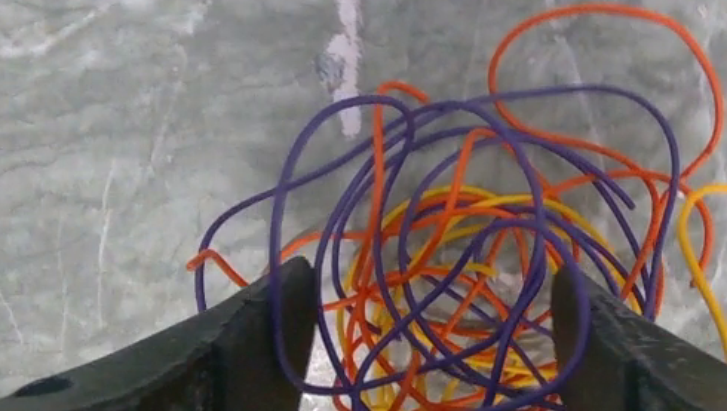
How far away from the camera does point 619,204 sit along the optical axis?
176 mm

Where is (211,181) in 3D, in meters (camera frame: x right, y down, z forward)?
(-0.041, -0.007, 0.184)

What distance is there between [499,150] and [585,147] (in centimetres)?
2.4

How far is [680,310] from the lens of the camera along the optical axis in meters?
0.18

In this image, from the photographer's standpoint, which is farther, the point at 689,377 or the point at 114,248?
the point at 114,248

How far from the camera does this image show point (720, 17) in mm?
159

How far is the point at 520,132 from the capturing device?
171mm

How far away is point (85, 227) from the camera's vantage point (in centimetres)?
19.0

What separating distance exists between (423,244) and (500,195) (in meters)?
0.03

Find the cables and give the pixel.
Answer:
[484,281]

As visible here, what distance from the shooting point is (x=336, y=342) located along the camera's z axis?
0.19 metres

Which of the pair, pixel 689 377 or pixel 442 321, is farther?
pixel 442 321

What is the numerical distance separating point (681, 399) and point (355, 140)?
123 millimetres

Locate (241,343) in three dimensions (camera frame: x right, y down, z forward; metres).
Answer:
(-0.018, 0.021, 0.100)

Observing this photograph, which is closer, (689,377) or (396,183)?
(689,377)

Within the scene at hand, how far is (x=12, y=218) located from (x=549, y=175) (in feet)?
0.49

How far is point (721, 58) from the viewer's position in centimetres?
16.2

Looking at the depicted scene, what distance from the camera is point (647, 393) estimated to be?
71mm
